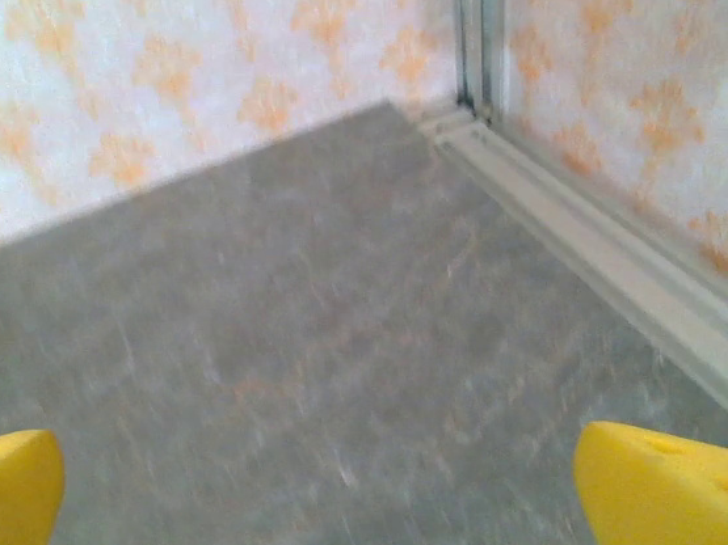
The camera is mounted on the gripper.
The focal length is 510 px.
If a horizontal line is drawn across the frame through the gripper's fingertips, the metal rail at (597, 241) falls above it.
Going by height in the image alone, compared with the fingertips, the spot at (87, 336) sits higher.
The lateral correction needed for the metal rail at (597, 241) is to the right.
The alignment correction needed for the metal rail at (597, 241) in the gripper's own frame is 19.4 centimetres to the right and 7.1 centimetres down.
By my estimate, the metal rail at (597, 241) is 34.9 centimetres from the camera.
